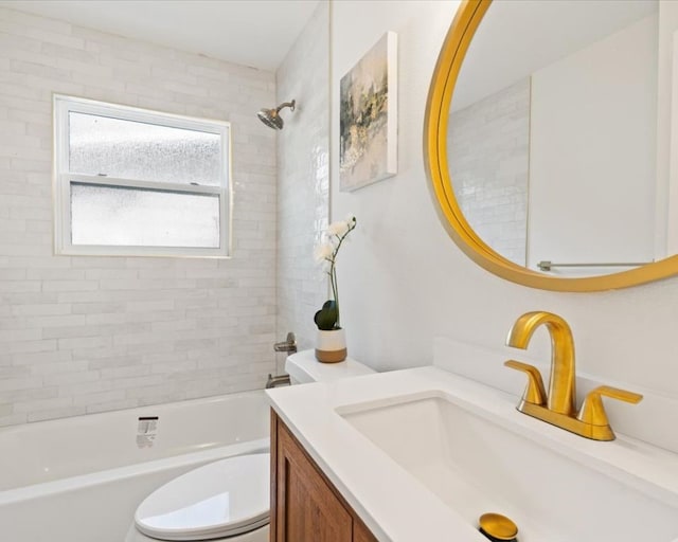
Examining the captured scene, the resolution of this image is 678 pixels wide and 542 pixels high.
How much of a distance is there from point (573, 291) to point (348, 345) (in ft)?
3.38

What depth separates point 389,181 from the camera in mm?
1294

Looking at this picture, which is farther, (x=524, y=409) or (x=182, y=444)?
(x=182, y=444)

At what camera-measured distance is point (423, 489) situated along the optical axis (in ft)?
1.61

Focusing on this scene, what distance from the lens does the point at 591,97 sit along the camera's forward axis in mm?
671

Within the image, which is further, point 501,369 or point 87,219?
point 87,219

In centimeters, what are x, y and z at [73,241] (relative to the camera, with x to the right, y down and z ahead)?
(-154, -17, 215)

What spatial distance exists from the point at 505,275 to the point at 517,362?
19 centimetres

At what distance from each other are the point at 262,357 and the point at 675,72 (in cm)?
245

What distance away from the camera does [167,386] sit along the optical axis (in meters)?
2.33

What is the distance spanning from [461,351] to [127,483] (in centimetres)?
142

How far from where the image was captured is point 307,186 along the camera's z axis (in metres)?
2.08

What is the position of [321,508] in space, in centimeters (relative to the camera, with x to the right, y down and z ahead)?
(-3, 39, 61)

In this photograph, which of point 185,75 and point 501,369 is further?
point 185,75

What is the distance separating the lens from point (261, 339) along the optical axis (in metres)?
2.58

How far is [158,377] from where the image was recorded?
230 cm

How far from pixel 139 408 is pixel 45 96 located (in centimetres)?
184

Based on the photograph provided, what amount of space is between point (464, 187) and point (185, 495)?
1374 mm

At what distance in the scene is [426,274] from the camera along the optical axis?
43.9 inches

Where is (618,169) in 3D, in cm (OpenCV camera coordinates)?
(48, -17, 63)

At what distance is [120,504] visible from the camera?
1474 mm

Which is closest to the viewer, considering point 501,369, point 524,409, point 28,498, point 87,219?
point 524,409

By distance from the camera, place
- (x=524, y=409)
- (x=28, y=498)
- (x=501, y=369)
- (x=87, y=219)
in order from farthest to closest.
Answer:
(x=87, y=219) → (x=28, y=498) → (x=501, y=369) → (x=524, y=409)
